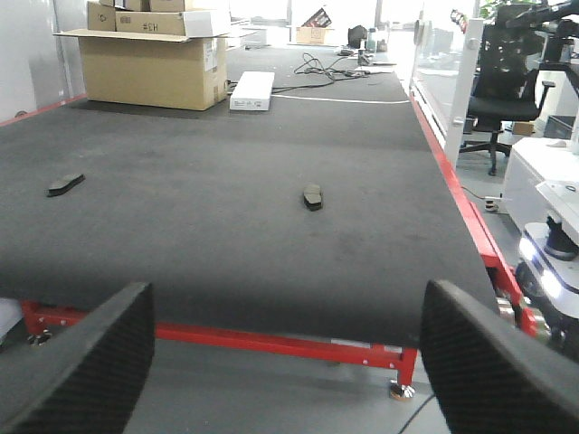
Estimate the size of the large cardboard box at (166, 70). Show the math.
Physical size ≈ 42.4 cm
Endpoints: (82, 65), (227, 75)
Apparent size = √((227 - 82)² + (75 - 65)²) = 145 px
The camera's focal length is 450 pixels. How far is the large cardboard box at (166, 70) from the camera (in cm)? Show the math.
Distance from the camera = focal length × physical size / apparent size = 450 × 42.4 / 145 = 131.6 cm
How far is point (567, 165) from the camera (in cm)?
226.0
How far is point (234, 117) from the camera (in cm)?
126.3
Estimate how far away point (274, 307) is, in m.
0.602
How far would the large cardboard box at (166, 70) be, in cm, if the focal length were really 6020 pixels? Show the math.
Distance from the camera = focal length × physical size / apparent size = 6020 × 42.4 / 145 = 1760.3 cm
